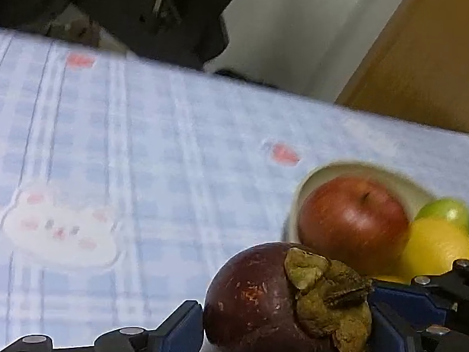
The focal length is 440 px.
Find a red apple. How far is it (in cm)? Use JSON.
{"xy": [351, 220], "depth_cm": 22.7}
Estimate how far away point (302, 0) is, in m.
1.121
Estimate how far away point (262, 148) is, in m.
0.335
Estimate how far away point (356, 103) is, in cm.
64.5
